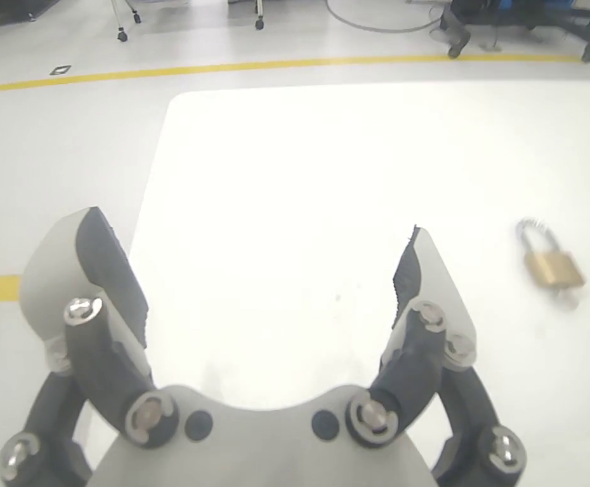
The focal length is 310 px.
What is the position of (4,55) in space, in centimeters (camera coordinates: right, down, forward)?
(-213.5, -136.7, 182.8)

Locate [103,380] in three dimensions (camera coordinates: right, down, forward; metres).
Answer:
(-0.045, 0.033, 0.069)

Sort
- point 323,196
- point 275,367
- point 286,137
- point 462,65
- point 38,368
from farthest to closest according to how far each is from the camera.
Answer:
1. point 462,65
2. point 38,368
3. point 286,137
4. point 323,196
5. point 275,367

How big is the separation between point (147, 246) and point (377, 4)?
3.066m

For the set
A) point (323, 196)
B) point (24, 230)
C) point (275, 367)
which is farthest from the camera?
point (24, 230)

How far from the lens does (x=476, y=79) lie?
1.784m

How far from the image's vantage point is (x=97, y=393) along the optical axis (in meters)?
0.069

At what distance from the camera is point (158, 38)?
1.964 meters

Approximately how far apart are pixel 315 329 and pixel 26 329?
111.8cm

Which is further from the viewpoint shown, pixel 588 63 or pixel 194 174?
pixel 588 63

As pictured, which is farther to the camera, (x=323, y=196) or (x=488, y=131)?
(x=488, y=131)

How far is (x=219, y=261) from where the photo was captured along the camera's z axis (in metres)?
0.294

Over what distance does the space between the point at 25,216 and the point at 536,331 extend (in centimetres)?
157.0

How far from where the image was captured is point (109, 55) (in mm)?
1815

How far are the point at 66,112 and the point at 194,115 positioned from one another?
1627 mm

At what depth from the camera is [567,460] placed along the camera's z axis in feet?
0.738

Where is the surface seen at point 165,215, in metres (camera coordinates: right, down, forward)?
(-0.141, -0.030, 0.319)

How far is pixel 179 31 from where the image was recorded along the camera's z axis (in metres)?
2.039

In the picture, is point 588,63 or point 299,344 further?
point 588,63

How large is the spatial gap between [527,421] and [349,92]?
0.435m

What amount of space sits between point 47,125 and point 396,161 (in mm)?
1835

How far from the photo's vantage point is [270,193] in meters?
0.343

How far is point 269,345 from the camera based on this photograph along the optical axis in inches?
10.13
